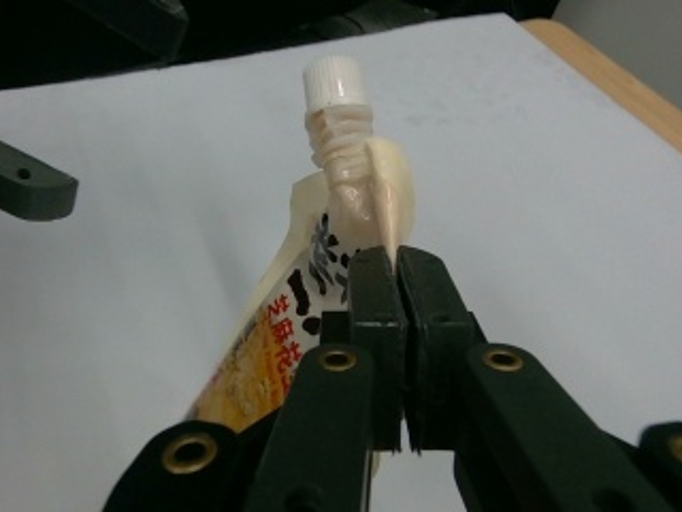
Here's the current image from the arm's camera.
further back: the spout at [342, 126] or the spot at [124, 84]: The spot at [124, 84].
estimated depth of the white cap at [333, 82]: 12.5 centimetres.
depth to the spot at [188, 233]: 27.0 centimetres.
